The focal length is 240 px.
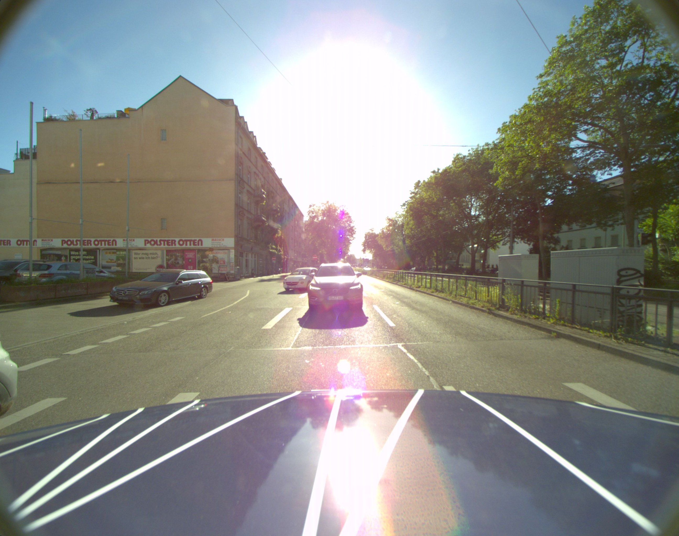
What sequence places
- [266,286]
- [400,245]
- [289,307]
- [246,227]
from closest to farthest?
1. [289,307]
2. [266,286]
3. [246,227]
4. [400,245]

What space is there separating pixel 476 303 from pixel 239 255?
82.1ft

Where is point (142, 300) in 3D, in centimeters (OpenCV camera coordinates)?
(-774, 116, 930)

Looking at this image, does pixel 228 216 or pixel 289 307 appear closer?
pixel 289 307

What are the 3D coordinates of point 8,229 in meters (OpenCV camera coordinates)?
(-40.87, -5.00, 29.34)

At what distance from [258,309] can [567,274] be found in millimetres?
9485

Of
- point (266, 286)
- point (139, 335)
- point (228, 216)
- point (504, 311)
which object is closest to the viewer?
point (139, 335)

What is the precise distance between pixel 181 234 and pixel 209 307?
69.6 ft

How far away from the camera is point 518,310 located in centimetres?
669

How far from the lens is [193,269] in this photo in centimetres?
2666

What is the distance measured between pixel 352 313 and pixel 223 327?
158 inches

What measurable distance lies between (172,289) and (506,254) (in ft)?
250

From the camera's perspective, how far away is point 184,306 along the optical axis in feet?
35.7

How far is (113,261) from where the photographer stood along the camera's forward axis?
90.4 feet

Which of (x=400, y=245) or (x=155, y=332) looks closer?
(x=155, y=332)

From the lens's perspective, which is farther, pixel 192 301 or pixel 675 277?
pixel 675 277

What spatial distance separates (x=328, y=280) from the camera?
8.84 metres

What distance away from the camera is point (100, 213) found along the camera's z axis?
90.9 feet

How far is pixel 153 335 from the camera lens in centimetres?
617

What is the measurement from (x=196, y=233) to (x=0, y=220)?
85.5ft

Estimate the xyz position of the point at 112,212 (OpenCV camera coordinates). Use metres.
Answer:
(-26.43, -6.67, 27.56)

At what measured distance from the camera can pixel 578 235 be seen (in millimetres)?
41454

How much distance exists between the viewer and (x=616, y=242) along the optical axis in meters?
35.8
